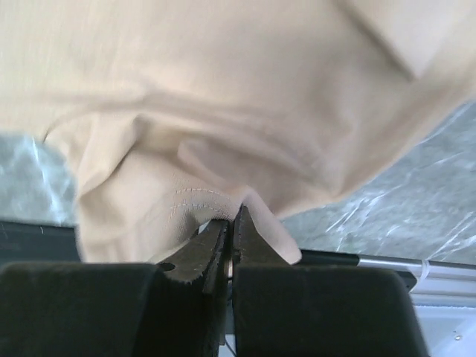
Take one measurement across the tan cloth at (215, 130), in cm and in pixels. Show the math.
True size ~ 26.9 cm
Edge pixels: (20, 130), (428, 130)
Apparent size = 428 - 20 = 408 px
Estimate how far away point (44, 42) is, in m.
0.145
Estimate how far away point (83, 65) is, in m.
0.154
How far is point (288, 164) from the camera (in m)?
0.205
